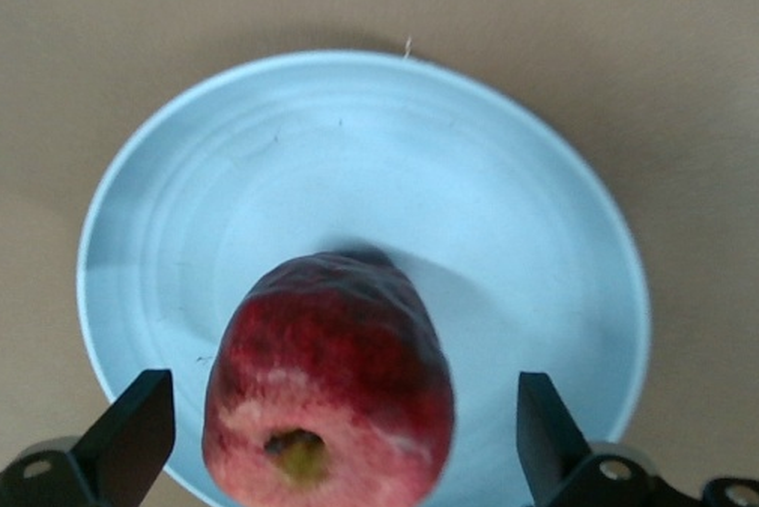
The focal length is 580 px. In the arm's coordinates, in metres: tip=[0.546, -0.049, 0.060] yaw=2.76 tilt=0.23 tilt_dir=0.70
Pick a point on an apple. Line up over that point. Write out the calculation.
Apple: at (328, 415)
Going straight down, the gripper lands at: (345, 406)
Gap right in the picture ≈ 0.000 m
Gap up in the picture ≈ 0.014 m
Picture right, in the arm's axes = (cos(yaw), sin(yaw)) = (cos(2.76), sin(2.76)) = (-0.928, 0.372)
Picture up, in the arm's axes = (-sin(yaw), cos(yaw)) = (-0.372, -0.928)
Move = gap right × picture right + gap up × picture up = 0.000 × (-0.928, 0.372) + 0.014 × (-0.372, -0.928) = (-0.005, -0.013) m
Target = tip + move = (0.546, -0.049) + (-0.005, -0.013) = (0.541, -0.062) m
Length of the move = √((-0.005)² + (-0.013)²) = 0.014 m
Lined up already (within 0.02 m)? 0.014 < 0.02, so yes
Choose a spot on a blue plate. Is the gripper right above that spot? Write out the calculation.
Blue plate: at (295, 155)
Going straight down, the gripper lands at: (345, 406)
Gap right in the picture ≈ -0.024 m
Gap up in the picture ≈ 0.060 m
Picture right, in the arm's axes = (cos(yaw), sin(yaw)) = (cos(2.76), sin(2.76)) = (-0.928, 0.372)
Picture up, in the arm's axes = (-sin(yaw), cos(yaw)) = (-0.372, -0.928)
Move = gap right × picture right + gap up × picture up = -0.024 × (-0.928, 0.372) + 0.060 × (-0.372, -0.928) = (0.000, -0.065) m
Target = tip + move = (0.546, -0.049) + (0.000, -0.065) = (0.546, -0.114) m
Length of the move = √(0.000² + (-0.065)²) = 0.065 m
Lined up (within 0.02 m)? 0.065 ≥ 0.02, so no
